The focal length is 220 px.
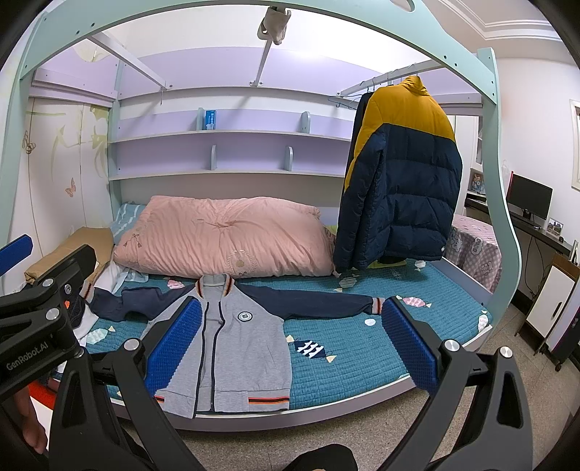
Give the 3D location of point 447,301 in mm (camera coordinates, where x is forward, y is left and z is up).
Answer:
(789, -704, -289)

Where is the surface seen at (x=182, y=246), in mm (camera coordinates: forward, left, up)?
(823, 429, -40)

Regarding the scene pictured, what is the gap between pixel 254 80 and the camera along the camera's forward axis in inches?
44.12

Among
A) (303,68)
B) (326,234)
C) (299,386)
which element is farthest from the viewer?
(303,68)

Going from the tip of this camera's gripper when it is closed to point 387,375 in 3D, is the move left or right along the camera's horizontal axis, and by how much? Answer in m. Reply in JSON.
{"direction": "right", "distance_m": 0.273}

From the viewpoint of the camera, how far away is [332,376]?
0.51m

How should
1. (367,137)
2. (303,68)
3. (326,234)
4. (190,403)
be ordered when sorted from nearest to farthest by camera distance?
(190,403) → (367,137) → (326,234) → (303,68)

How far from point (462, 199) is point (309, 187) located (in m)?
1.62

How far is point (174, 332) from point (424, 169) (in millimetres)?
923

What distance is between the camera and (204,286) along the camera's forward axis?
0.84m

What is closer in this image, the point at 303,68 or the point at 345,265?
the point at 345,265

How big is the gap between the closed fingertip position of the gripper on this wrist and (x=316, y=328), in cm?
61.9

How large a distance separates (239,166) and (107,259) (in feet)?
3.02

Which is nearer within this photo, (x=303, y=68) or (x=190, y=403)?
(x=190, y=403)

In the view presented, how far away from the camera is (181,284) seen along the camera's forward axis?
834mm

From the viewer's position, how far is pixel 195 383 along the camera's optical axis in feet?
1.44

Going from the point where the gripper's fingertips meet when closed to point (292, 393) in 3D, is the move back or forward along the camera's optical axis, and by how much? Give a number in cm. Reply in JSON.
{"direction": "forward", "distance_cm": 32.8}

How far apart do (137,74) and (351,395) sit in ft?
6.29

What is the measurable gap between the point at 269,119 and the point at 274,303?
42.80 inches

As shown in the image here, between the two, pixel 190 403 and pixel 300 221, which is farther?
pixel 300 221

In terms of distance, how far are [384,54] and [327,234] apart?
149.6cm

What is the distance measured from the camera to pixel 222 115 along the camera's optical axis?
3.903 ft

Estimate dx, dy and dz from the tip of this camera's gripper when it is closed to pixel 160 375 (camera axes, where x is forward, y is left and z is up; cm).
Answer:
(-6.3, 5.3, -2.0)

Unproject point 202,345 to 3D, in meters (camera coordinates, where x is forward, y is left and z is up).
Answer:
(0.567, 0.257, -0.320)

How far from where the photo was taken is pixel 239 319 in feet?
2.29

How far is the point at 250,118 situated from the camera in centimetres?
123.3

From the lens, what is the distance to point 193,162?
1233 millimetres
